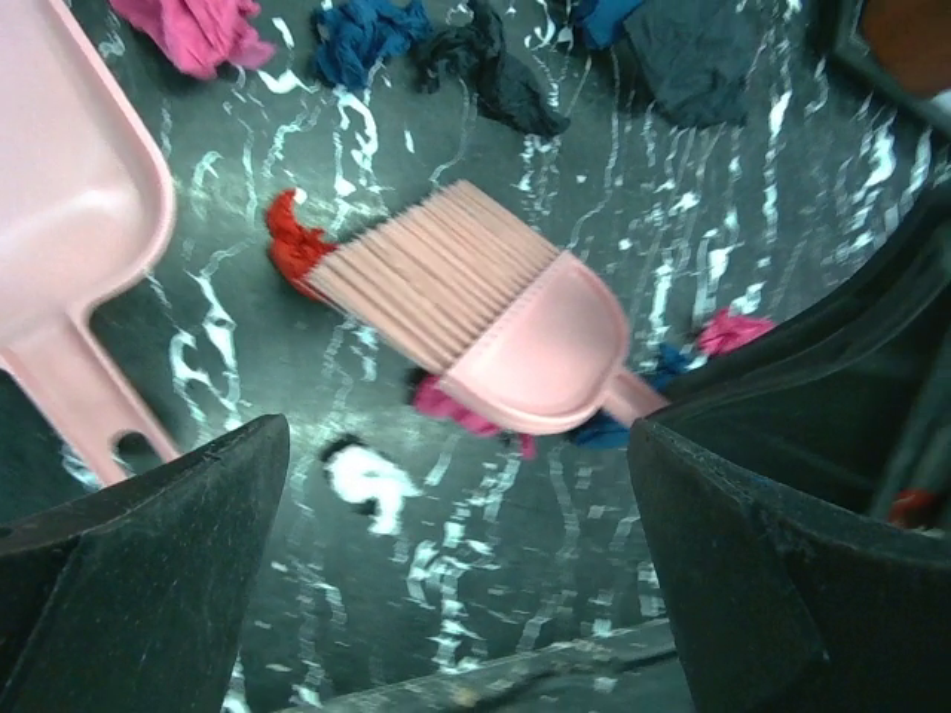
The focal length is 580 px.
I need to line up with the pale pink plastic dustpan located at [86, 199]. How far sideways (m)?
0.146m left
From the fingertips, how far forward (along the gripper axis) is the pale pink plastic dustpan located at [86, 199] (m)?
0.110m
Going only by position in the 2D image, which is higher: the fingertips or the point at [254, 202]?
the point at [254, 202]
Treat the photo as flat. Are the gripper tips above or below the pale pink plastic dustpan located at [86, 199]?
below
